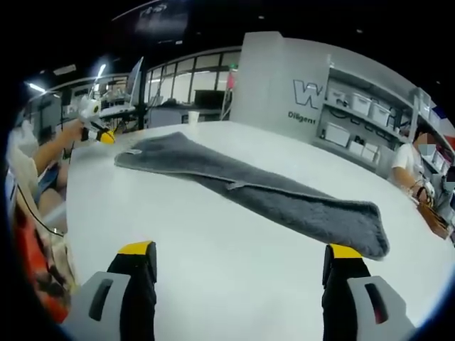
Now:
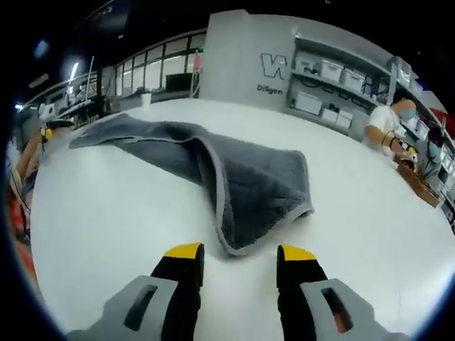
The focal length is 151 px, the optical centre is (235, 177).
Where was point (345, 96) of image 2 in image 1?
[370, 128]
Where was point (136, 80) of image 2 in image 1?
[164, 90]
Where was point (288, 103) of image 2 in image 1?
[318, 133]
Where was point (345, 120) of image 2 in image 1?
[369, 153]
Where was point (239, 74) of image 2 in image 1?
[272, 99]
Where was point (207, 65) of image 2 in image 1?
[240, 85]
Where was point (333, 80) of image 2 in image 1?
[362, 113]
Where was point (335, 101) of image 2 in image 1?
[361, 133]
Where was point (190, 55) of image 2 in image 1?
[222, 72]
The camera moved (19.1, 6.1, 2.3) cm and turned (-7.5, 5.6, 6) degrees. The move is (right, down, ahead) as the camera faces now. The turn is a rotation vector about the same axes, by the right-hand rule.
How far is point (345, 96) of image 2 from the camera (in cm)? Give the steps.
Same point in image 1: (370, 128)
Lens distortion: too large to triangulate
Depth by eye ~ 170.2 cm
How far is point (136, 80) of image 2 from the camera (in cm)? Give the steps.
Same point in image 1: (164, 90)
Lens distortion: too large to triangulate
Depth by eye ~ 389.1 cm
